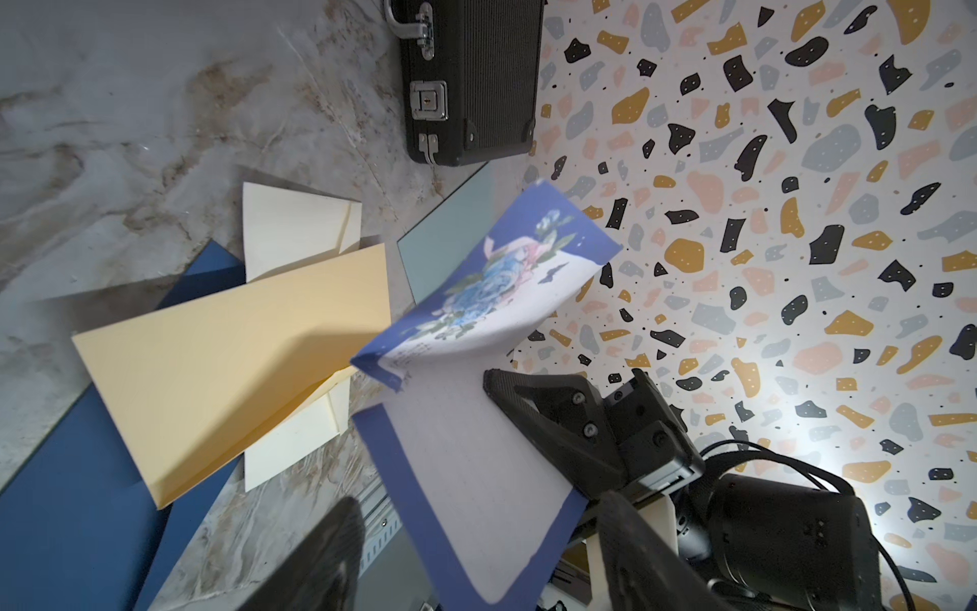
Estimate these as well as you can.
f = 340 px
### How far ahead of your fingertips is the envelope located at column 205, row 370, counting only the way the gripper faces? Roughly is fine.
12 cm.

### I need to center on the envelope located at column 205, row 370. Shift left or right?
Left.

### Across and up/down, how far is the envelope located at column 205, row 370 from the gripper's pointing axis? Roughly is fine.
Left by 17 cm; down by 4 cm.

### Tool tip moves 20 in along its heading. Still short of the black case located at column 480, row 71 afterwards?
No.

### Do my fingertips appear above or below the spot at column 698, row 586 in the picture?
Above.

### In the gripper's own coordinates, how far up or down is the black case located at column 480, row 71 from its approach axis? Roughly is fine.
Up by 14 cm.

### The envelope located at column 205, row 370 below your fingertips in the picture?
No.

